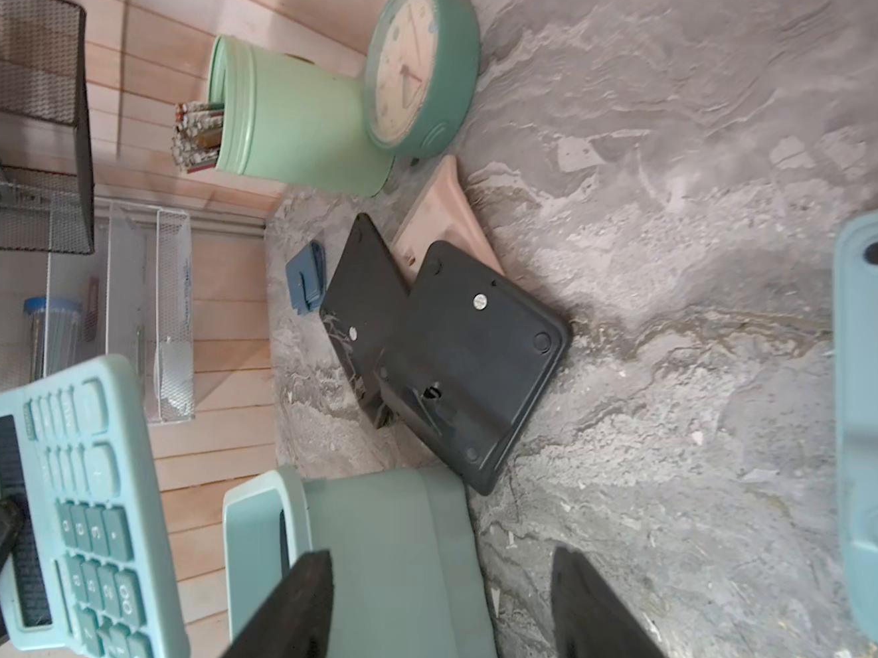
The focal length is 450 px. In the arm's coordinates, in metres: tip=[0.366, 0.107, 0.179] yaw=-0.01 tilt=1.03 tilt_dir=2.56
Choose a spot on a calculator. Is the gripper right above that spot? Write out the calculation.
Calculator: at (60, 443)
Where the gripper would land: (765, 454)
Error right in the image ≈ -0.162 m
Error up in the image ≈ 0.004 m
Image right, in the arm's axes = (cos(yaw), sin(yaw)) = (cos(-0.01), sin(-0.01)) = (1.000, -0.010)
Image up, in the arm's axes = (-sin(yaw), cos(yaw)) = (0.010, 1.000)
Move = error right × image right + error up × image up = -0.162 × (1.000, -0.010) + 0.004 × (0.010, 1.000) = (-0.162, 0.006) m
Goal = tip + move = (0.366, 0.107) + (-0.162, 0.006) = (0.204, 0.113) m
Length of the move = √((-0.162)² + 0.006²) = 0.162 m
Lined up (within 0.02 m)? 0.162 ≥ 0.02, so no
